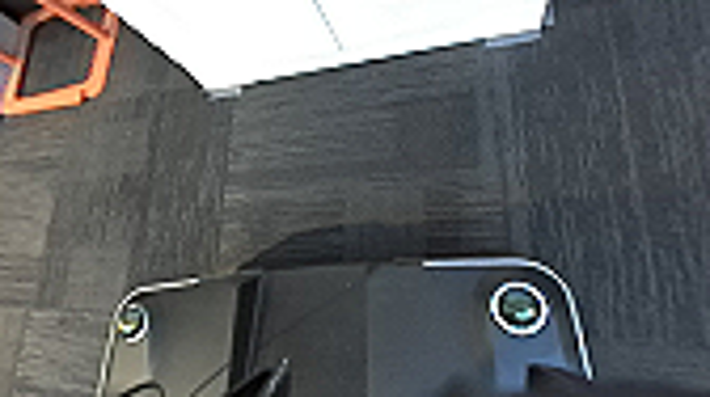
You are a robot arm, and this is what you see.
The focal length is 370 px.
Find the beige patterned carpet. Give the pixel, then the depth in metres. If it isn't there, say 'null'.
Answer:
null
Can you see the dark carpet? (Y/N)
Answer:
Y
